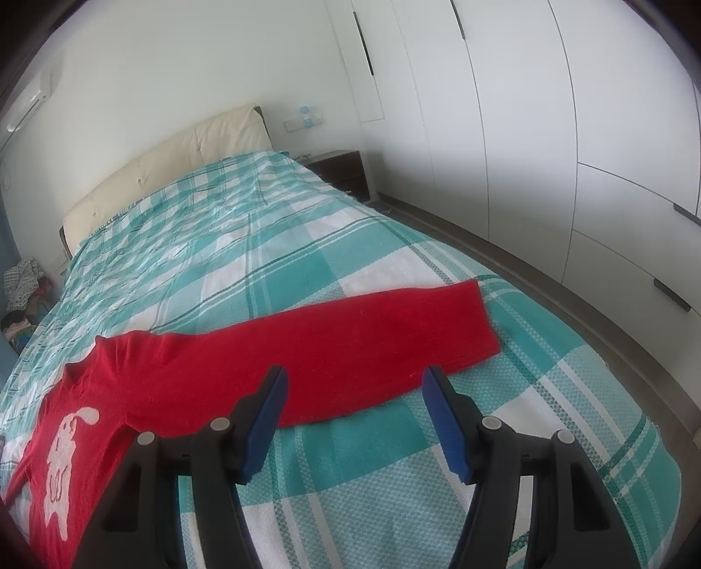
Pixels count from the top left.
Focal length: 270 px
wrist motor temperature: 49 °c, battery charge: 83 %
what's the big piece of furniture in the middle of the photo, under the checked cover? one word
bed
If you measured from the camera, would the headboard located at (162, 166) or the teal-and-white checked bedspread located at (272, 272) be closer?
teal-and-white checked bedspread
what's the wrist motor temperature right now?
the wrist motor is at 49 °c.
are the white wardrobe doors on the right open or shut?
they're shut
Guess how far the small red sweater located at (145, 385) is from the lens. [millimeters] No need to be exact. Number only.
212
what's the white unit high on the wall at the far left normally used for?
cooling or heating the room
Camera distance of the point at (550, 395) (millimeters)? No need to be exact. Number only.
125
